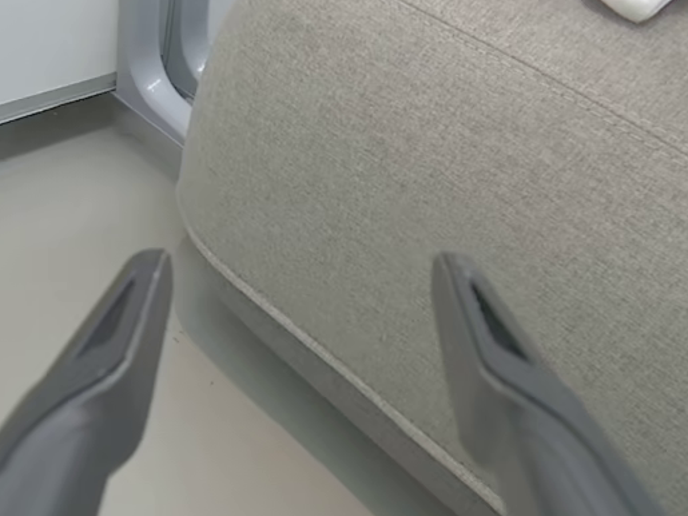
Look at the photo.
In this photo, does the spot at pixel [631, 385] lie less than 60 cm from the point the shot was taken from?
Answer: yes
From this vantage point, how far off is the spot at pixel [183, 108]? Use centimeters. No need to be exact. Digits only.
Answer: 67
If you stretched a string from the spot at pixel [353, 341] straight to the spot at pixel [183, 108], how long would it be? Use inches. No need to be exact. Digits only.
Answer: 15
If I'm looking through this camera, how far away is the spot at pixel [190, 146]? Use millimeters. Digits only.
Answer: 455
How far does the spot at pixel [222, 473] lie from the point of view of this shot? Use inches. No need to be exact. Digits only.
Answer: 19
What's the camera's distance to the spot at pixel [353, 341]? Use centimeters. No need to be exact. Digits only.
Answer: 41
